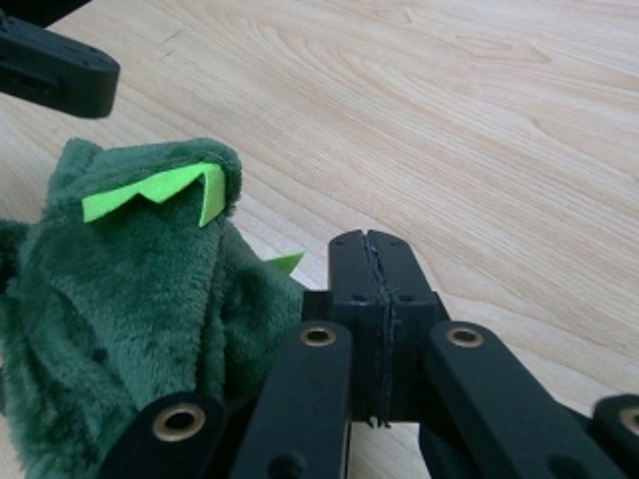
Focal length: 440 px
When point 132,230 and point 494,26 are compared by distance to the camera, the closer is point 132,230.
Of the cloth at 126,298 and point 198,120, the one sitting further away is point 198,120.
Seen from the camera, of point 120,20 and point 172,240 the further one is point 120,20.
As for point 150,248 and point 612,384, the farther away is point 612,384.
